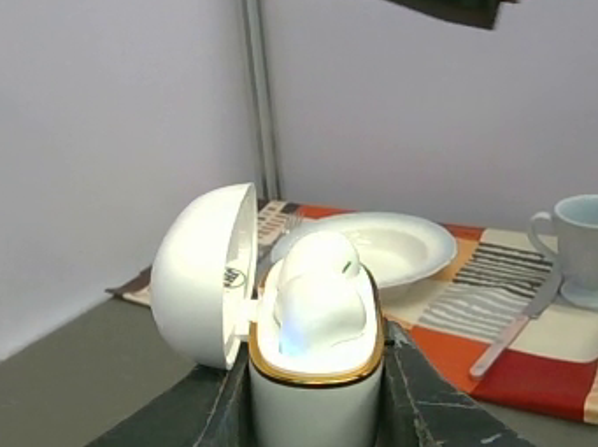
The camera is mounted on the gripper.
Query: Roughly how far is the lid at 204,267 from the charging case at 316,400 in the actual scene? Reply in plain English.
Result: Straight-line distance, the lid at 204,267 to the charging case at 316,400: 27 mm.
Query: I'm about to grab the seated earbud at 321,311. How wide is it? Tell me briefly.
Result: Measured across, the seated earbud at 321,311 comes to 15 mm.
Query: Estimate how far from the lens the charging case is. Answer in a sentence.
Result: The distance between the camera and the charging case comes out to 107 mm.
